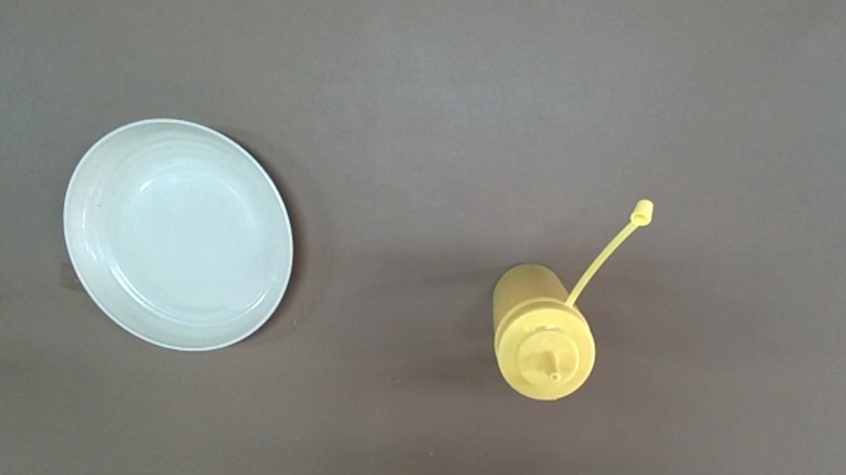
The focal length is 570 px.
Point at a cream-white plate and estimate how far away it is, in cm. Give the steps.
Location: (180, 234)
Endpoints: (178, 120), (178, 348)
Span in pixels = 348 - 120 = 228 px
Physical span: about 19.9 cm
Depth = focal length * physical span / span in pixels = 570 * 19.9 / 228 = 49.8 cm
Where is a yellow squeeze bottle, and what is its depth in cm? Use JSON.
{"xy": [544, 341], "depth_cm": 35.1}
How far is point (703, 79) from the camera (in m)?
0.46
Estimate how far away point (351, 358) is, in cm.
53.2
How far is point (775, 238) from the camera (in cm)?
49.4
